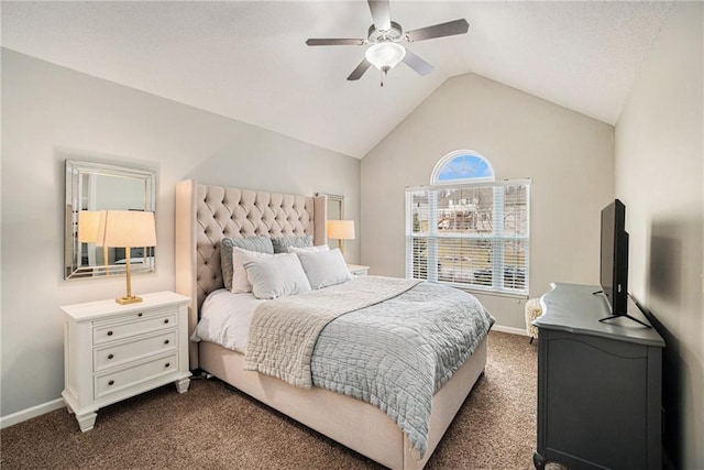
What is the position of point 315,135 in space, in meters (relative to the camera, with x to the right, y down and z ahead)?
(-0.50, -1.34, 4.38)

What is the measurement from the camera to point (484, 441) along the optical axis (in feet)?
6.59

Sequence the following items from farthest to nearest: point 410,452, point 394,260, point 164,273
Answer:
point 394,260
point 164,273
point 410,452

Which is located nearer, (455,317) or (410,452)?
(410,452)

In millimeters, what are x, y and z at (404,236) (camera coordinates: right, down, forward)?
(810, 17, 5004)

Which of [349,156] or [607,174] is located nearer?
[607,174]

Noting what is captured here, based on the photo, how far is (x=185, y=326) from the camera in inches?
103

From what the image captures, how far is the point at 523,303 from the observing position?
4098 millimetres

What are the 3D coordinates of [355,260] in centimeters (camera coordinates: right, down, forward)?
(6, 42, 536)

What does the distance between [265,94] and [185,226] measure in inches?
62.1

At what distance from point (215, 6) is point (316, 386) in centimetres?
270

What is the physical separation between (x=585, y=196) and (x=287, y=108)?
3.56 m

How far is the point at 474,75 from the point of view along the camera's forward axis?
4.30m

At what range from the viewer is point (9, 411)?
7.09 ft

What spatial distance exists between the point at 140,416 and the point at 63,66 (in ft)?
8.46

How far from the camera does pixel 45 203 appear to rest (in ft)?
7.54

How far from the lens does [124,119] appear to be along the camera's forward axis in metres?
2.68

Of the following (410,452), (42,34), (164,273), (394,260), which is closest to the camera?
(410,452)

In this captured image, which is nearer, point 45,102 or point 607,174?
point 45,102

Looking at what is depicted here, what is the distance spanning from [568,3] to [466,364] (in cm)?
246

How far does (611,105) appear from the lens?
10.1 ft

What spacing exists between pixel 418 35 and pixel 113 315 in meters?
2.85

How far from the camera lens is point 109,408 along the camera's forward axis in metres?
2.35
